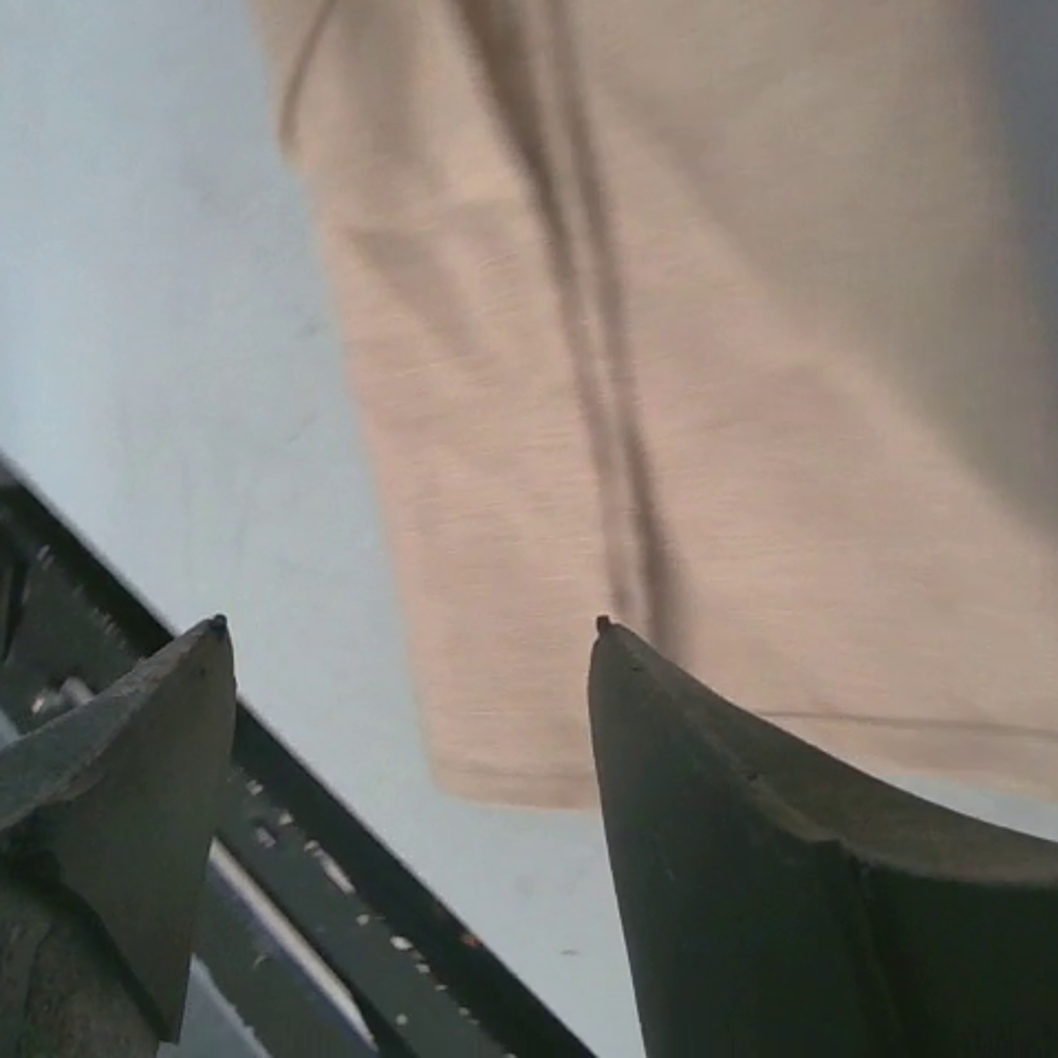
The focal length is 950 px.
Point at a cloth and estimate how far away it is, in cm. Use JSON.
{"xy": [662, 197], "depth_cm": 20.9}
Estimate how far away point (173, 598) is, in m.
0.37
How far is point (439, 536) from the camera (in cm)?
26.8
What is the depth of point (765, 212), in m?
0.20
